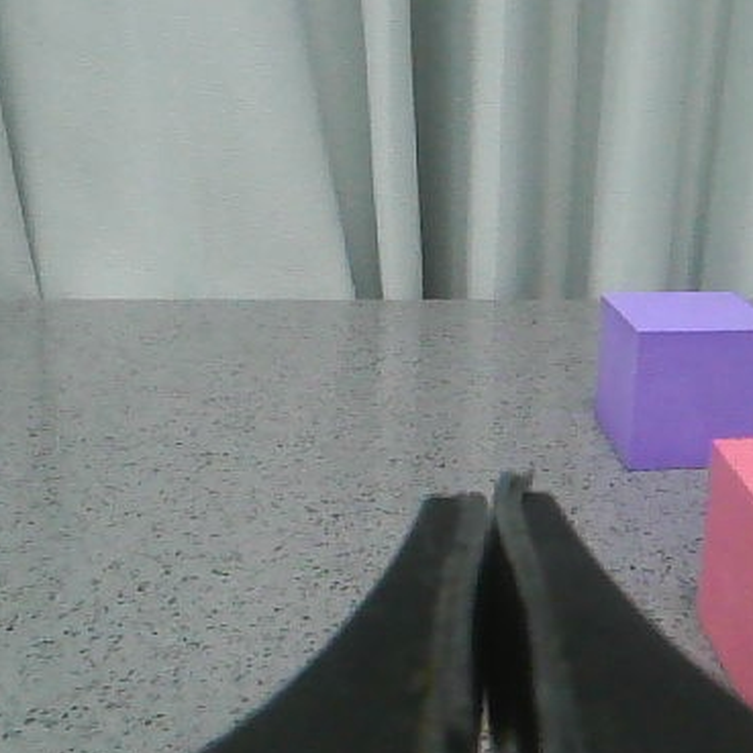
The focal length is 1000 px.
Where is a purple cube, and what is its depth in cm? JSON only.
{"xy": [690, 364], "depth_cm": 39.5}
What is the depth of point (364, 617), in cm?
8.8
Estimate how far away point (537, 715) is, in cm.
7.5
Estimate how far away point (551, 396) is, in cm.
48.6
